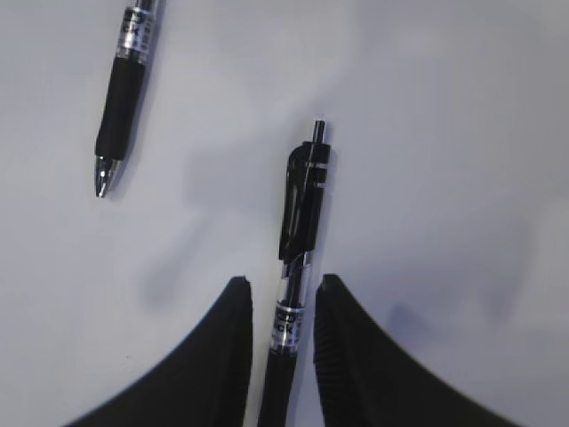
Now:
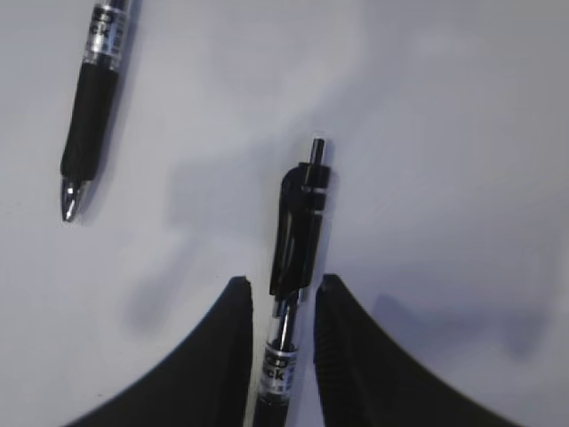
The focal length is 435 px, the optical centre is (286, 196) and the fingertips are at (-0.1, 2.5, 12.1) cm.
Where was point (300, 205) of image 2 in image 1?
[305, 179]
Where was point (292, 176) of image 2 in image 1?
[296, 154]
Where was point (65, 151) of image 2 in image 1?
[99, 134]
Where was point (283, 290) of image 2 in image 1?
[290, 254]
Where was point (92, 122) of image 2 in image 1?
[123, 108]
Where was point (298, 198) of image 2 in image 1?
[302, 173]
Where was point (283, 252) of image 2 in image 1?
[290, 221]
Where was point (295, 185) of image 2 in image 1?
[300, 161]
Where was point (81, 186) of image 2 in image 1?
[112, 166]
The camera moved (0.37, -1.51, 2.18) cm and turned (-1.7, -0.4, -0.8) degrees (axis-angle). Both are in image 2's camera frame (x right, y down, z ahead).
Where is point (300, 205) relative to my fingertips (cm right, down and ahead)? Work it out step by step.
In image 1: (305, 179)
Lens distortion: small
Without the rotation = (305, 179) rotated by (1.7, 0.4, 0.8) degrees = (308, 166)
Disparity in y = 166 − 205 = -39 px
Pixels from centre = 166 − 196 = -30 px
Depth = (focal length × move down − pixels from centre × move ahead) / disparity = (435 × (-1.51) − (-30) × 2.18) / (-39) = (-656.85 − (-65.4)) / (-39) = -591.45 / (-39) = 15.2 cm
Right of the camera = (x − centre x) × depth / focal length = (300 − 286) × 15.2 / 435 = 0.5 cm
Down from the camera = (y − centre y) × depth / focal length = (205 − 196) × 15.2 / 435 = 0.3 cm
Offset = (right, down, depth) − fingertips = (0.5, 0.3, 15.2) − (-0.1, 2.5, 12.1) = (0.6, -2.2, 3.1) cm
Between the fingers? no
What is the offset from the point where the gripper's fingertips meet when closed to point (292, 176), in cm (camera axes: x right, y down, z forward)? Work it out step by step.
In image 1: (296, 154)
Lens distortion: small
Without the rotation = (296, 154) rotated by (1.7, 0.4, 0.8) degrees = (300, 141)
Disparity in y = 141 − 176 = -35 px
Pixels from centre = 141 − 196 = -55 px
Depth = (focal length × move down − pixels from centre × move ahead) / disparity = (435 × (-1.51) − (-55) × 2.18) / (-35) = (-656.85 − (-119.9)) / (-35) = -536.95 / (-35) = 15.3 cm
Right of the camera = (x − centre x) × depth / focal length = (292 − 286) × 15.3 / 435 = 0.2 cm
Down from the camera = (y − centre y) × depth / focal length = (176 − 196) × 15.3 / 435 = -0.7 cm
Offset = (right, down, depth) − fingertips = (0.2, -0.7, 15.3) − (-0.1, 2.5, 12.1) = (0.3, -3.2, 3.2) cm
Between the fingers? no
